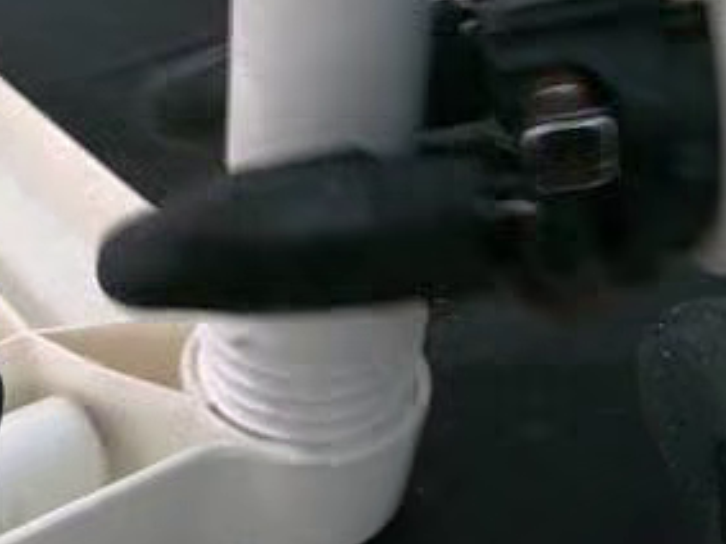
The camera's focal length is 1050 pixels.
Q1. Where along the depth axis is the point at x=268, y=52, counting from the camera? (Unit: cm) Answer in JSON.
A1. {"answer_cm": 17.6}

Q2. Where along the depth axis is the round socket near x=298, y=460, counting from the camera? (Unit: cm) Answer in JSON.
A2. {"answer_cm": 22.9}

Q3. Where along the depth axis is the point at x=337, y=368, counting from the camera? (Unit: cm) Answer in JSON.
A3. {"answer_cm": 21.9}

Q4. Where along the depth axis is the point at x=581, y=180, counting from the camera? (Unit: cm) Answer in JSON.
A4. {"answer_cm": 16.0}

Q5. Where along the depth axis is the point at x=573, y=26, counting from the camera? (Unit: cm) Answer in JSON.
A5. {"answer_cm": 16.7}

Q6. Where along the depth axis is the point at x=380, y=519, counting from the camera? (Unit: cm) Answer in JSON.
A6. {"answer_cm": 25.5}

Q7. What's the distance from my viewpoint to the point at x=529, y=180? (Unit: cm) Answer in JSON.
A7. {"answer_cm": 16.0}

